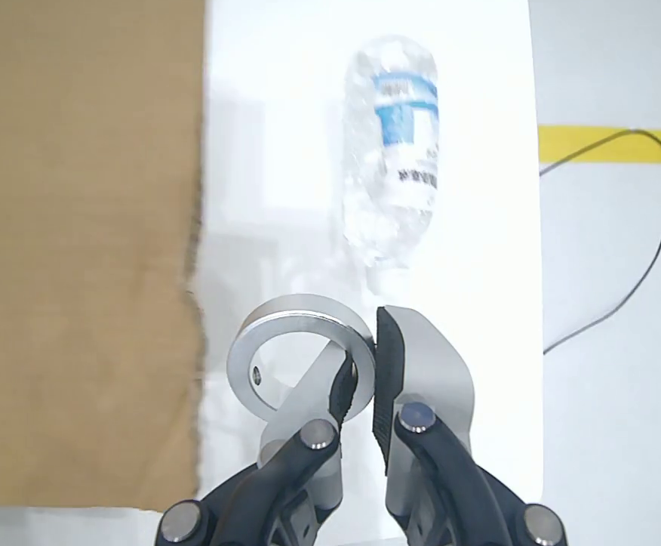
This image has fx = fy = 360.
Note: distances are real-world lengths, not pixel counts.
(1) Q: distance between the point at <590, 353> and the point at <356, 541>?
Solution: ~0.872 m
(2) Guess how far the point at <533, 289> is from the lens.
Solution: ~0.321 m
(3) From where the camera sits, does the point at <356, 541> lie nearer than the point at <590, 353>?
Solution: Yes
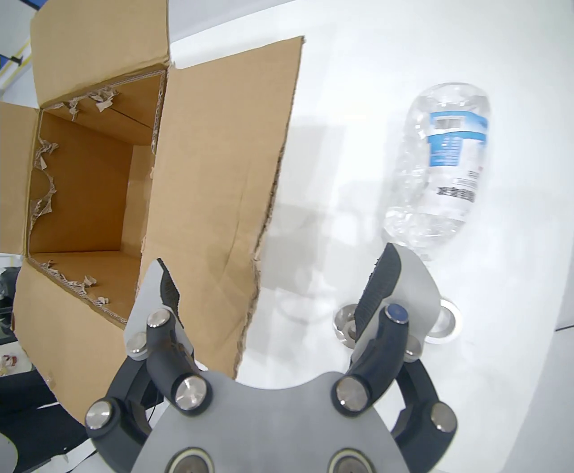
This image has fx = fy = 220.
(4) Q: distance between the point at <220, 320> and the point at <358, 248>?
Solution: ~0.182 m
(5) Guess how far the point at <220, 68> is from the lens.
Solution: ~0.149 m
(6) From where the camera sits, does the bottle at <442, 166> lie nearer than the box at <89, 187>?
Solution: Yes
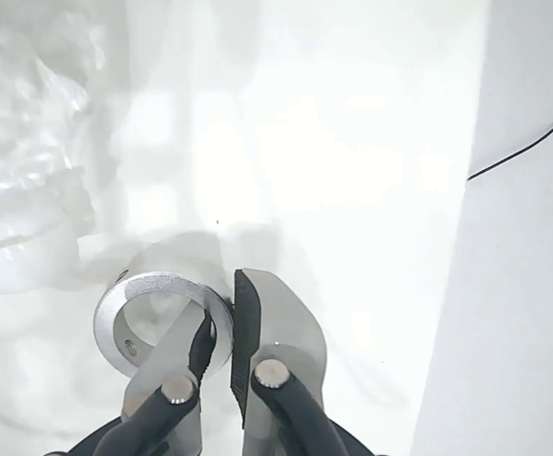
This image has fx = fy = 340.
(7) Q: distance between the point at <517, 290> and the point at <529, 130>?
Solution: ~0.383 m
(8) Guess how far the point at <286, 425> is from the lens.
Solution: ~0.066 m
(9) From where the camera sits, does the point at <349, 202> lie nearer than the point at <529, 176>?
Solution: Yes
